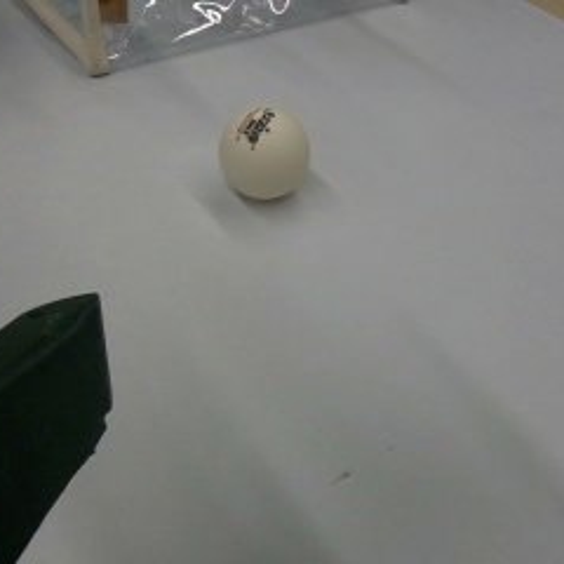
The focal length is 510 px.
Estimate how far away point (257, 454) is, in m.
0.16
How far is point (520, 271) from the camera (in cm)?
22.5
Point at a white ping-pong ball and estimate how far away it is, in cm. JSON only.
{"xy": [266, 139], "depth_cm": 20.6}
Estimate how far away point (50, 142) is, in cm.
24.7
